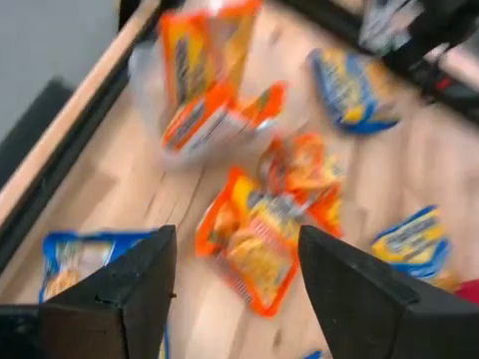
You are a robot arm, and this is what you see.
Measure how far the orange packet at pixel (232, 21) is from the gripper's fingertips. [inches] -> 11.4
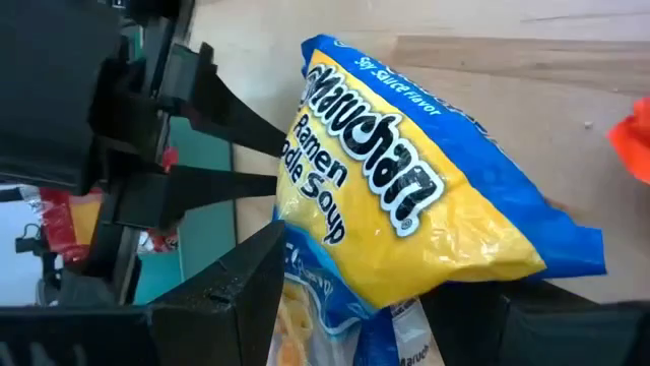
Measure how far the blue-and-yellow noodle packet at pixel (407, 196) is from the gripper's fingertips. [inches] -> 1.5
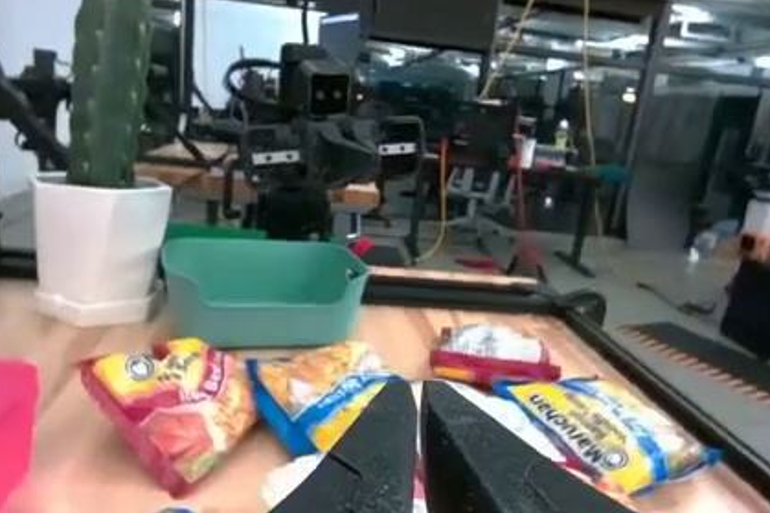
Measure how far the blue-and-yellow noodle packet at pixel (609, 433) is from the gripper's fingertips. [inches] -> 15.3
